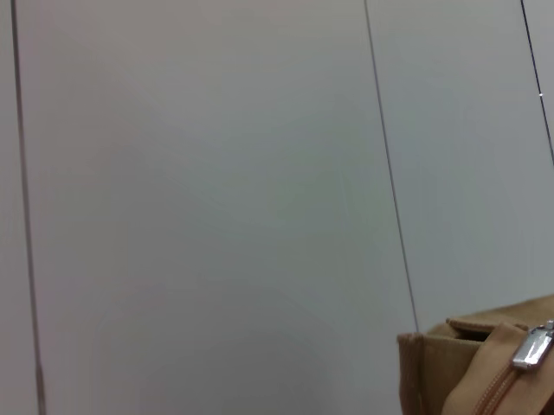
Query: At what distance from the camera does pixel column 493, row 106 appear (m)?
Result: I'd estimate 0.700 metres.
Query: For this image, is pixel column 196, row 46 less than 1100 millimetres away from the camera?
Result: yes
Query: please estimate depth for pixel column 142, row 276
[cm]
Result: Maybe 40.5 centimetres.
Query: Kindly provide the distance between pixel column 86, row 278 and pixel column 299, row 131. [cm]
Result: Approximately 24.2 centimetres.
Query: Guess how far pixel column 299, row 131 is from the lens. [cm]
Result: I'd estimate 51.3 centimetres.
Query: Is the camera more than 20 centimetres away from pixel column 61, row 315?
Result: yes
